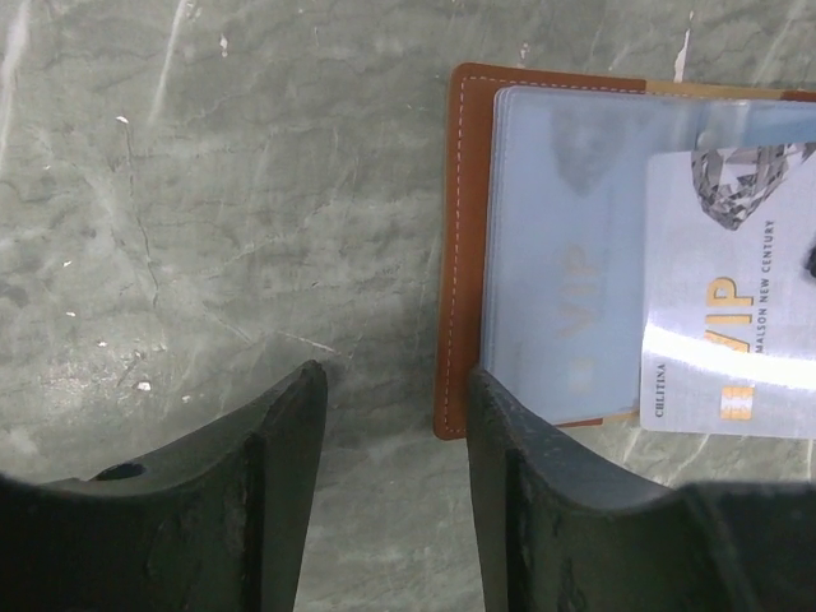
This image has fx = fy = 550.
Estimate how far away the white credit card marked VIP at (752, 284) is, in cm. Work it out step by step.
Actual size: about 8.8 cm
Edges: (745, 434), (760, 147)
Size in the image = sqrt((760 - 745)^2 + (434 - 147)^2) = 287 px
Depth = focal length * actual size / size in the image = 550 * 8.8 / 287 = 16.9 cm
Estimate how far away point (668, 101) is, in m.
0.151
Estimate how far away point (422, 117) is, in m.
0.145
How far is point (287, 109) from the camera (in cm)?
13.7
